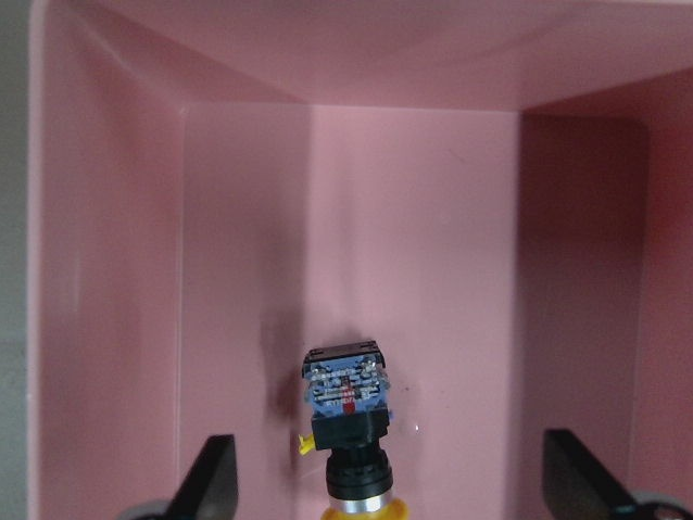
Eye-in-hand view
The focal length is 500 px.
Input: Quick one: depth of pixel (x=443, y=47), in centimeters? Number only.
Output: 17.0
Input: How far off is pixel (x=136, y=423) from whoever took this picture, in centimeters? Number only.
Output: 19.7
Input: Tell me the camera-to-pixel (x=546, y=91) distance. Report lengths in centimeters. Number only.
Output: 21.0
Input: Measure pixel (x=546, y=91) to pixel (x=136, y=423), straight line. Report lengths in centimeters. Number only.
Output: 21.4
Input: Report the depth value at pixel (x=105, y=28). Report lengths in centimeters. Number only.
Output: 15.5
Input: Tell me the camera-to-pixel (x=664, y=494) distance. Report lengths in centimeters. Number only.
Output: 21.8
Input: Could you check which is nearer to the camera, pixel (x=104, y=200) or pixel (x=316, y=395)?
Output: pixel (x=104, y=200)
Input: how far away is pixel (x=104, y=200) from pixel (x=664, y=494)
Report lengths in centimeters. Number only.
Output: 25.7
